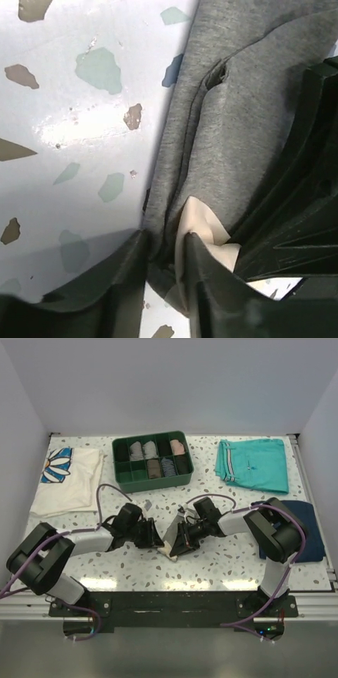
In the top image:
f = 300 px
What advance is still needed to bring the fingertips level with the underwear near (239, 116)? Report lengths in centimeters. 4.8
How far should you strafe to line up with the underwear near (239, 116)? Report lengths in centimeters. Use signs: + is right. 3.8
